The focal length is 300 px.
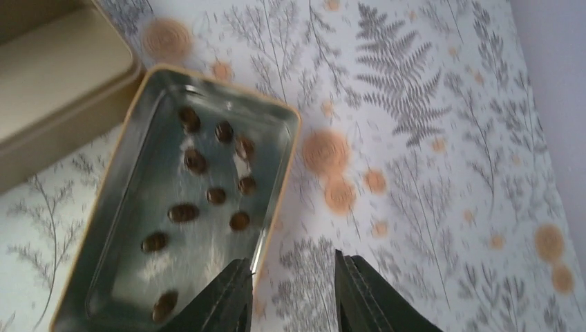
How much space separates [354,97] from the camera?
29.0cm

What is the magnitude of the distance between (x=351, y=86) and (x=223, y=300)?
26.0 centimetres

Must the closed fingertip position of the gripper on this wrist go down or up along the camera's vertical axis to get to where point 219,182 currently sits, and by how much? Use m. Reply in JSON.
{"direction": "up", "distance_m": 0.022}

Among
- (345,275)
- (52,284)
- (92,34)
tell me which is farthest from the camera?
(92,34)

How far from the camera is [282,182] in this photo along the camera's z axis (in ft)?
0.72

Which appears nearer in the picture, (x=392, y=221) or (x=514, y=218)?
(x=392, y=221)

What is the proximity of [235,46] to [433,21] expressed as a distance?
0.22 m

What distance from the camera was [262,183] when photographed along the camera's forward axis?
258 millimetres

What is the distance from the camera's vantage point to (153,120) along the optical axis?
247mm

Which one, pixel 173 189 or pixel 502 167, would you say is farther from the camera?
pixel 502 167

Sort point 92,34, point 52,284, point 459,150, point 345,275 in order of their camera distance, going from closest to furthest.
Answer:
point 345,275
point 52,284
point 92,34
point 459,150

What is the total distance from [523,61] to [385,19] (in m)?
0.18

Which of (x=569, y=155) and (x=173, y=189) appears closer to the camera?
(x=173, y=189)

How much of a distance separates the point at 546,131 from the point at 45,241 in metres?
0.50

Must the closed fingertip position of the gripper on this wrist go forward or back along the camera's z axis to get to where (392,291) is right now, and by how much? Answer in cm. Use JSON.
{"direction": "back", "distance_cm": 2.7}

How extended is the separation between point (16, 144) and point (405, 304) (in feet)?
0.76

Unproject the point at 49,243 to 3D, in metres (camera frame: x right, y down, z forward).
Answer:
(-0.186, 0.057, 0.223)

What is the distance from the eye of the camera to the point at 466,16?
1.088 ft

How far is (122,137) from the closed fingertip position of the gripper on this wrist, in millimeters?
165

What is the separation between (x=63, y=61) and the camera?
0.779 ft

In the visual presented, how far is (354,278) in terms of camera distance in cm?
7.8

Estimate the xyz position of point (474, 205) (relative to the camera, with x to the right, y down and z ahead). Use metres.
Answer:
(0.185, 0.038, 0.303)

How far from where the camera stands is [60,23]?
239mm

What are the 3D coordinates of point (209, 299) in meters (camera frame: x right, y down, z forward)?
(-0.019, 0.029, 0.066)

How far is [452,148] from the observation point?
0.31m

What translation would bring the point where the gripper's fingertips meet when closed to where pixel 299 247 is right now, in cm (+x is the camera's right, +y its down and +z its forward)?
(0.3, 3.5, 16.6)

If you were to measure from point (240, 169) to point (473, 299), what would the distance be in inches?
10.22
